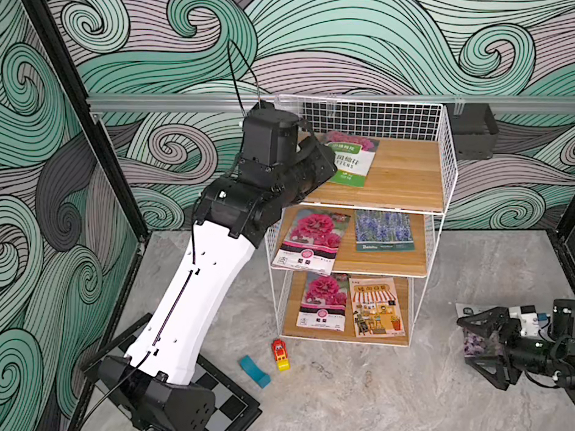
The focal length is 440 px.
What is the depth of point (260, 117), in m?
0.527
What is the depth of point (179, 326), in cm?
48.0
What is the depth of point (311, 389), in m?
0.938
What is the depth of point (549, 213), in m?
1.240
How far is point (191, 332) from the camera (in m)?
0.480
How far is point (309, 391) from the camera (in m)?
0.938
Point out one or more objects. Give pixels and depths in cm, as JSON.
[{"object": "teal toy block", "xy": [245, 361], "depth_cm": 97.7}, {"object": "red yellow toy car", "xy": [279, 347], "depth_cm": 97.8}, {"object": "black box on rail", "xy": [475, 130], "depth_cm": 97.5}]
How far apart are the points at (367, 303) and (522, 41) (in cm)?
64.1
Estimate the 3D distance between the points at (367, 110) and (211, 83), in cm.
38.8
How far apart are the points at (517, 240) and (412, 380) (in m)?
0.546
